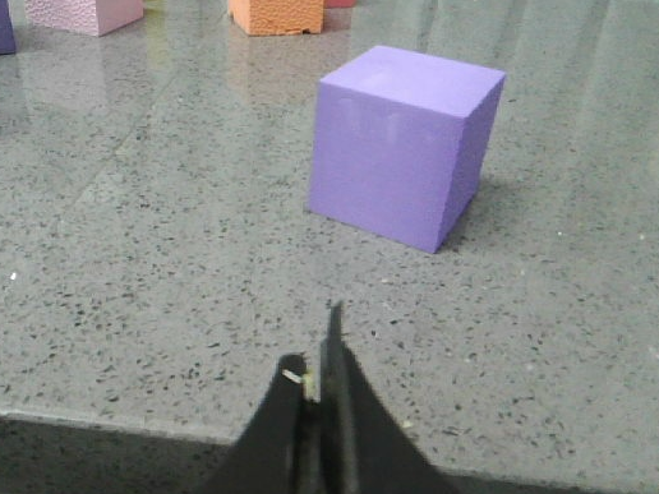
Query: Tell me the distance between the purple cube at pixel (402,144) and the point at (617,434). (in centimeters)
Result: 11.9 cm
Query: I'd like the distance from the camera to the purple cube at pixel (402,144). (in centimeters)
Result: 23.8 cm
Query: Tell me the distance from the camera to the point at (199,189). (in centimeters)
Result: 28.2 cm
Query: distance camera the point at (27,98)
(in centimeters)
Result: 34.4 cm
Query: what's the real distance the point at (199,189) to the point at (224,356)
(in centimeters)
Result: 10.6 cm
